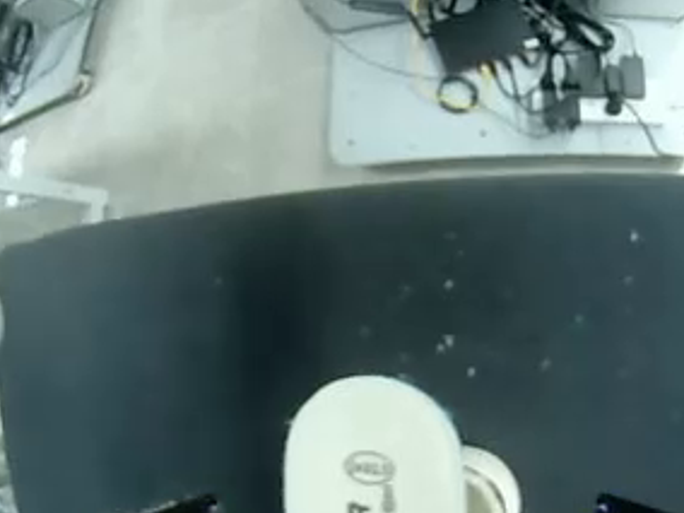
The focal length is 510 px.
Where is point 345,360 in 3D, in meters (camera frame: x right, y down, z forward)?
(0.002, 0.071, 0.347)

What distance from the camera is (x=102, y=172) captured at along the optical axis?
4.870 ft

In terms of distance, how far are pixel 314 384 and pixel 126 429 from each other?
0.209 metres

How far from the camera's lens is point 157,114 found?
140.8 cm

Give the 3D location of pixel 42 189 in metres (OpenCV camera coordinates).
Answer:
(-0.851, -0.217, 1.260)

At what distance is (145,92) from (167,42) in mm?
171

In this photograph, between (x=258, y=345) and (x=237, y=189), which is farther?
(x=237, y=189)

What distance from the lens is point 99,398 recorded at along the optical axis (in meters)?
0.443

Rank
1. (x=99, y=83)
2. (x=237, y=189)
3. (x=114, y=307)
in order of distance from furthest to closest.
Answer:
(x=99, y=83)
(x=237, y=189)
(x=114, y=307)

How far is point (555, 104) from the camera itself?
887 mm

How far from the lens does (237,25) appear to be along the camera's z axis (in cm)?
132.5

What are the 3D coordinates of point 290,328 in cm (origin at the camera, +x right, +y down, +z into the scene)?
(-3.8, 5.2, 36.5)

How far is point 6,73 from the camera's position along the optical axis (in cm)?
170.2

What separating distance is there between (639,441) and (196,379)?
33.4 centimetres

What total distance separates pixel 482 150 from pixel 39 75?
1.614m

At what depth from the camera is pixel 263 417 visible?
0.369 m

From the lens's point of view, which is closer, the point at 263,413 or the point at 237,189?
the point at 263,413

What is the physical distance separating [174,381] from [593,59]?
3.031 feet

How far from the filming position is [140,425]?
1.375 ft

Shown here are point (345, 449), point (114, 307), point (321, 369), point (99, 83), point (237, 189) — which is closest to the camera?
point (345, 449)

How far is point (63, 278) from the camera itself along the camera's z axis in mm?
475

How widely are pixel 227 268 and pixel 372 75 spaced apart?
2.630 ft

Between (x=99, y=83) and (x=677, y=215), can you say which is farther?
(x=99, y=83)
